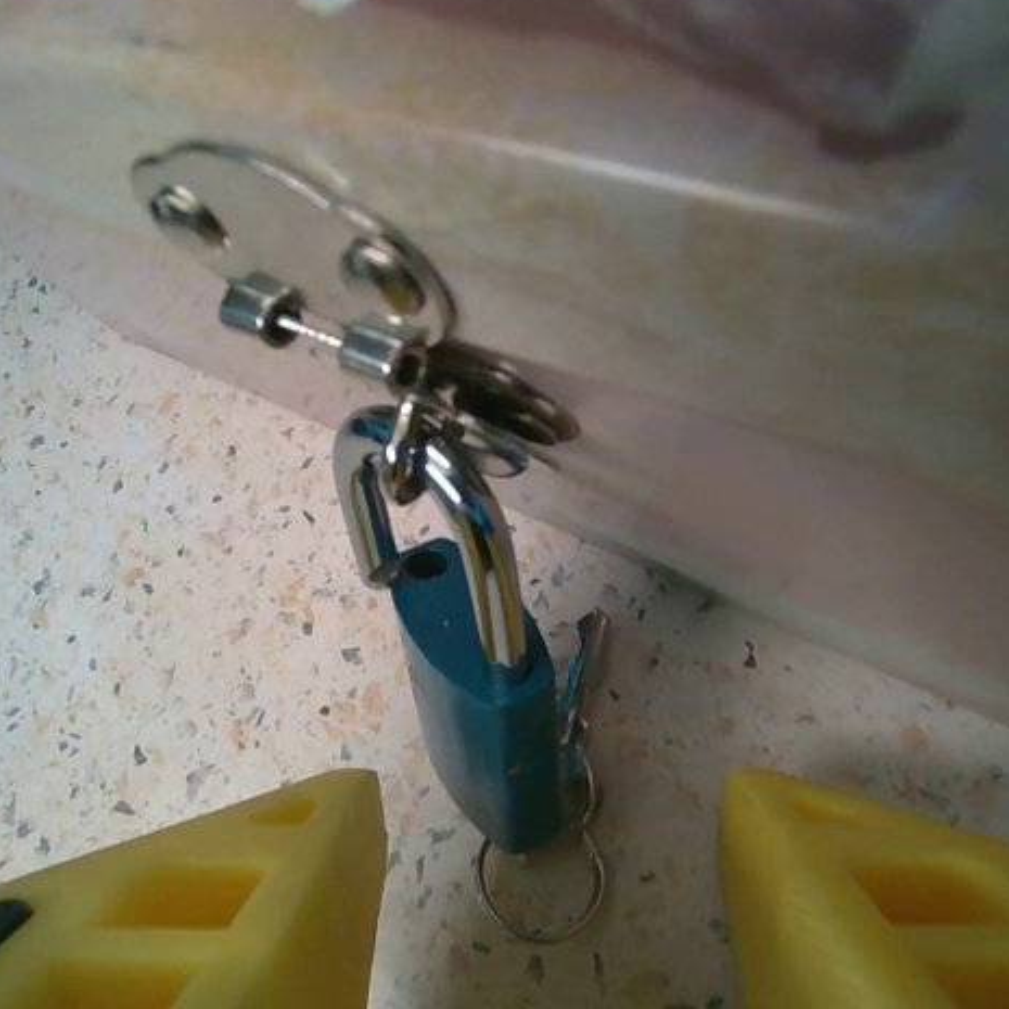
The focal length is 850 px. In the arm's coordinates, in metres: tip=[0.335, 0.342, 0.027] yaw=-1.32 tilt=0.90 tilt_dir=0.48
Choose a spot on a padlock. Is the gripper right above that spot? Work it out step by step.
Padlock: pixel (480, 706)
Going straight down, the gripper lands at: (549, 812)
Offset right in the picture ≈ 0.000 m
Offset up in the picture ≈ 0.008 m
Picture right, in the arm's axes = (cos(yaw), sin(yaw)) = (cos(-1.32), sin(-1.32)) = (0.248, -0.969)
Picture up, in the arm's axes = (-sin(yaw), cos(yaw)) = (0.969, 0.248)
Move = offset right * picture right + offset up * picture up = 0.000 * (0.248, -0.969) + 0.008 * (0.969, 0.248) = (0.008, 0.002) m
New position = tip + move = (0.335, 0.342) + (0.008, 0.002) = (0.343, 0.344) m
Length of the move = sqrt(0.008^2 + 0.002^2) = 0.008 m
Lined up (within 0.02 m)? 0.008 < 0.02, so yes
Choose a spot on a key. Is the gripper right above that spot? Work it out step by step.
Key: pixel (580, 658)
Going straight down, the gripper lands at: (549, 812)
Offset right in the picture ≈ 0.001 m
Offset up in the picture ≈ 0.019 m
Picture right, in the arm's axes = (cos(yaw), sin(yaw)) = (cos(-1.32), sin(-1.32)) = (0.248, -0.969)
Picture up, in the arm's axes = (-sin(yaw), cos(yaw)) = (0.969, 0.248)
Move = offset right * picture right + offset up * picture up = 0.001 * (0.248, -0.969) + 0.019 * (0.969, 0.248) = (0.019, 0.004) m
New position = tip + move = (0.335, 0.342) + (0.019, 0.004) = (0.354, 0.346) m
Length of the move = sqrt(0.019^2 + 0.004^2) = 0.019 m
Lined up (within 0.02 m)? 0.019 < 0.02, so yes
